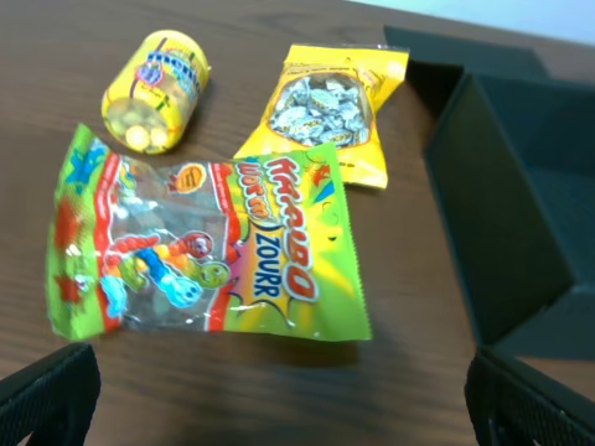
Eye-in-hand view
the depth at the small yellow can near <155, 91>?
261 millimeters.
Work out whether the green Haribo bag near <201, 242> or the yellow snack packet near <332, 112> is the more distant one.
The yellow snack packet.
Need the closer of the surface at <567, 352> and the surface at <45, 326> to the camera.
The surface at <45, 326>.
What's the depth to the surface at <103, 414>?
186 millimeters.
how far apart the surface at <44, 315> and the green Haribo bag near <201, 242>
92 millimeters.
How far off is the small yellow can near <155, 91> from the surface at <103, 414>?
193 millimeters.
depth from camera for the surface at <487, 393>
87 millimeters.
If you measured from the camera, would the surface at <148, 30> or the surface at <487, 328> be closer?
The surface at <487, 328>.
